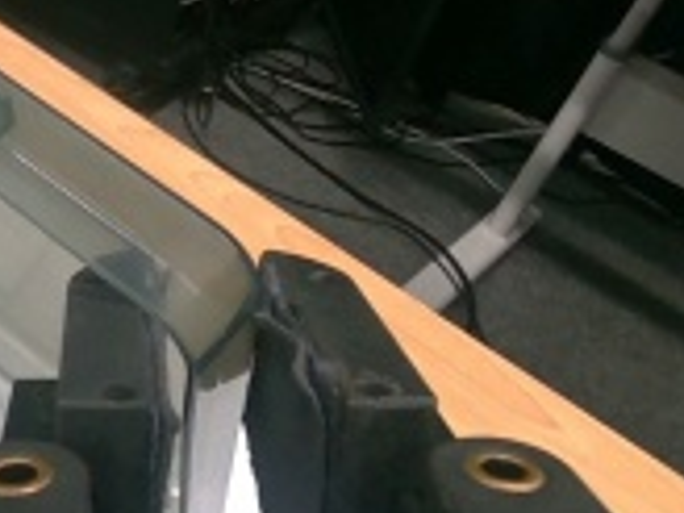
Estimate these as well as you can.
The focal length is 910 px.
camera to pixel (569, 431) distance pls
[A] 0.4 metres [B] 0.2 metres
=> A
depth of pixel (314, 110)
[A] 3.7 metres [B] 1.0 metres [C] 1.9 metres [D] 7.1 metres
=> C
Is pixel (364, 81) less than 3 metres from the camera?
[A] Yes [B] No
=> A
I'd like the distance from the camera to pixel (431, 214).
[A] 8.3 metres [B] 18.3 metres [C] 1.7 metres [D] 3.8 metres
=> C
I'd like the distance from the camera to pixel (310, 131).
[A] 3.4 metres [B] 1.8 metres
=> B
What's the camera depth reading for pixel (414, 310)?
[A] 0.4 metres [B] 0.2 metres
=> A
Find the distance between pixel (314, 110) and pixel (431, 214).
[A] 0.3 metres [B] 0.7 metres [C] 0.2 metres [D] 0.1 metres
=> A
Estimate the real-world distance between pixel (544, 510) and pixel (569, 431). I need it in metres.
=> 0.3 metres
